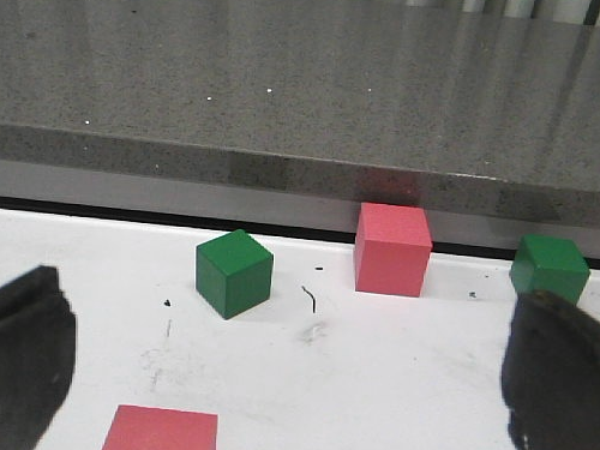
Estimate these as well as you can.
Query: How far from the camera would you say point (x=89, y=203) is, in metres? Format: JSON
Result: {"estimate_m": 0.599}
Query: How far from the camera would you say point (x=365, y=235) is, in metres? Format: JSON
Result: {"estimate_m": 0.515}
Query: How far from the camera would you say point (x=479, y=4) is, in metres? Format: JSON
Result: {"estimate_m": 1.063}
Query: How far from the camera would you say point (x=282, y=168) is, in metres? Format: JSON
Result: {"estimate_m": 0.556}
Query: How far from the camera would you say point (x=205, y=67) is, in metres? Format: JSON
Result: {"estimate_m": 0.704}
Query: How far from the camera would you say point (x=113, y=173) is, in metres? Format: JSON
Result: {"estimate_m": 0.573}
